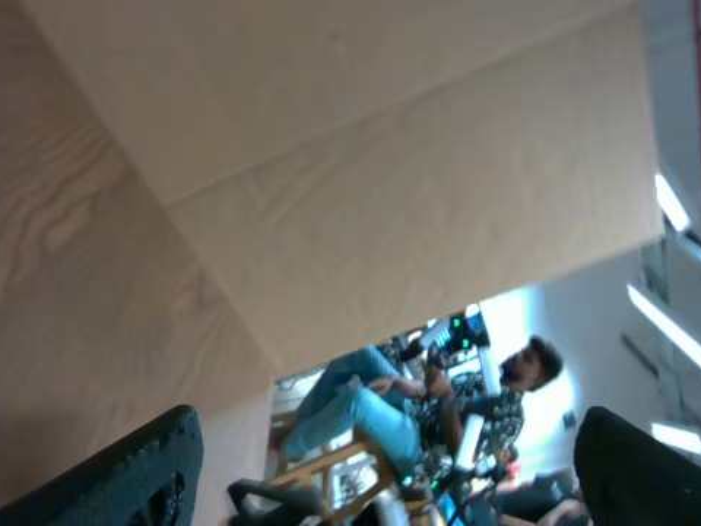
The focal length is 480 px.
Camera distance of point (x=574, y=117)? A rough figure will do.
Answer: 0.74 m
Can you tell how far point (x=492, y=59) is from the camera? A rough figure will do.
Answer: 0.70 m
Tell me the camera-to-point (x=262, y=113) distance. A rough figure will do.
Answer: 0.74 m
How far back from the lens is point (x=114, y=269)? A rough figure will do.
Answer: 0.62 m
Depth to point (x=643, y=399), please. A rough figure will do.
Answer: 4.32 m
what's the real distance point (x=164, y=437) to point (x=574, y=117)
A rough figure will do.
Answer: 0.81 m
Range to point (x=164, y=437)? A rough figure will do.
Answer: 0.09 m
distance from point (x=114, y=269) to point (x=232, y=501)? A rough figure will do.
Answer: 0.36 m
